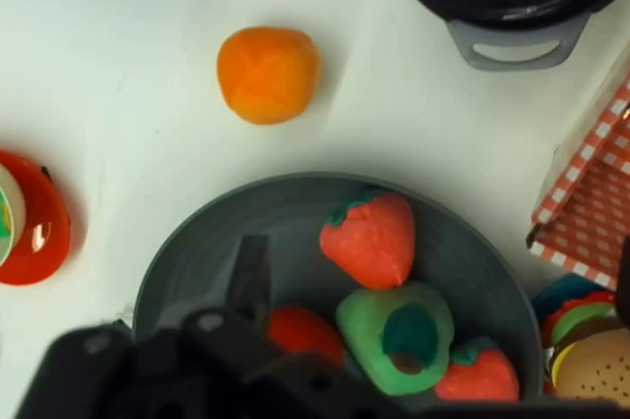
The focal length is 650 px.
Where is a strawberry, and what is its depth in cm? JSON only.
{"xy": [378, 244], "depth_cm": 34.7}
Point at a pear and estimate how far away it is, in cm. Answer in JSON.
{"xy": [397, 327], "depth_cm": 33.4}
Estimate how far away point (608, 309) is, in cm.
36.5
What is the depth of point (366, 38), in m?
0.364
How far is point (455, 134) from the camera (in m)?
0.373
